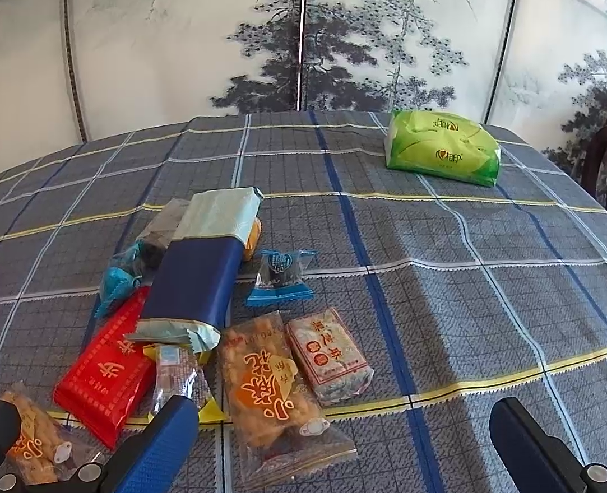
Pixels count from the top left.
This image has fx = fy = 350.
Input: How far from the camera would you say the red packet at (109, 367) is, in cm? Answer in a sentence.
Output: The distance between the lens and the red packet at (109, 367) is 17.4 cm.
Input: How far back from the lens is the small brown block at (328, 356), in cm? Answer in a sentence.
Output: The z-distance from the camera to the small brown block at (328, 356) is 17.1 cm.
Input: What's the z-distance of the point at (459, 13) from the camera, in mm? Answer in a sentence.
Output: From the lens, the point at (459, 13) is about 593 mm away.
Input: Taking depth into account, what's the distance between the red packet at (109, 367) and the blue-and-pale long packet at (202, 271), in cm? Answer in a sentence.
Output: The direct distance between the red packet at (109, 367) and the blue-and-pale long packet at (202, 271) works out to 8.2 cm.
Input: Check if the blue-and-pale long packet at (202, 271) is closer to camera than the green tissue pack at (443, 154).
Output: yes
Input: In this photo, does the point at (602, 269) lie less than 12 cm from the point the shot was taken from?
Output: no
